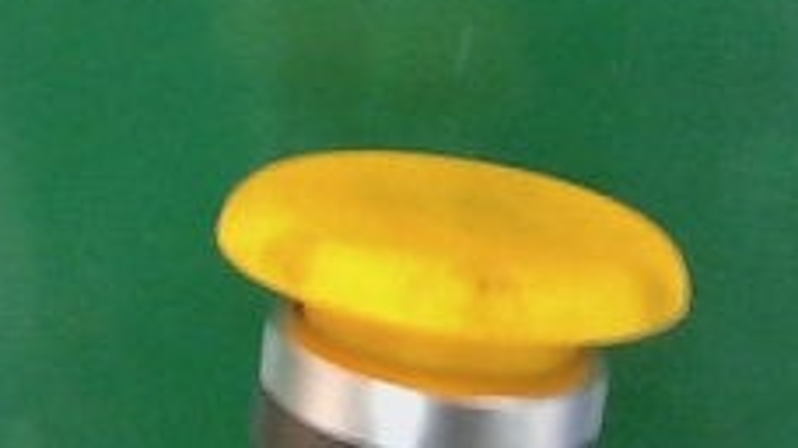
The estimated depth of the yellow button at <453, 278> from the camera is 14 cm.
